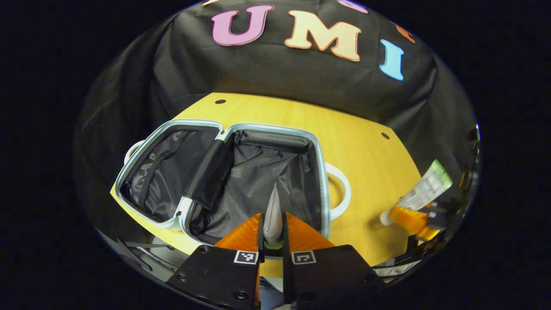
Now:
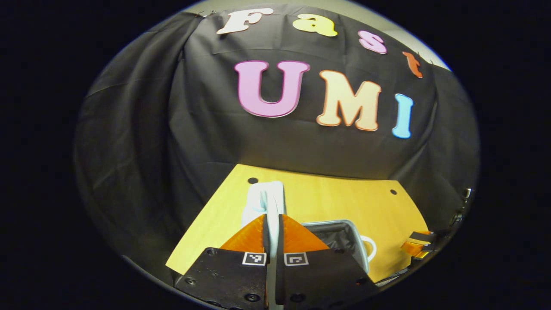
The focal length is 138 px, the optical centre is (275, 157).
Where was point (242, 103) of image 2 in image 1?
[215, 39]
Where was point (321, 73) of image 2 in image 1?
[290, 12]
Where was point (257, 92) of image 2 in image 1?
[227, 30]
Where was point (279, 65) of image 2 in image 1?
[247, 10]
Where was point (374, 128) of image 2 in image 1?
[356, 59]
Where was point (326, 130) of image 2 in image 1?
[296, 52]
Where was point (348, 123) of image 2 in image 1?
[321, 48]
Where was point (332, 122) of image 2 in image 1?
[302, 45]
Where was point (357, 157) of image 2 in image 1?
[338, 86]
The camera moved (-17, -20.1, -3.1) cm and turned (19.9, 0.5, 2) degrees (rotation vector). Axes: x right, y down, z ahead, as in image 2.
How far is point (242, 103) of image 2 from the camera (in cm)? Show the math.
Same point in image 1: (215, 39)
Lens distortion: too large to triangulate
Estimated depth ~ 60.9 cm
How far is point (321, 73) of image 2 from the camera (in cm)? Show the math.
Same point in image 1: (290, 12)
Lens distortion: too large to triangulate
Estimated depth ~ 48.2 cm
